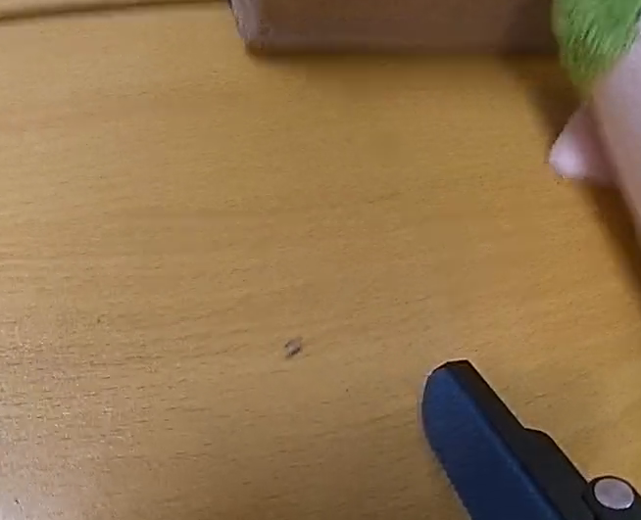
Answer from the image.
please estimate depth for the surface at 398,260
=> 6.7 inches
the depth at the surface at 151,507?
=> 4.9 inches
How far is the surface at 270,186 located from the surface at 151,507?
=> 3.7 inches
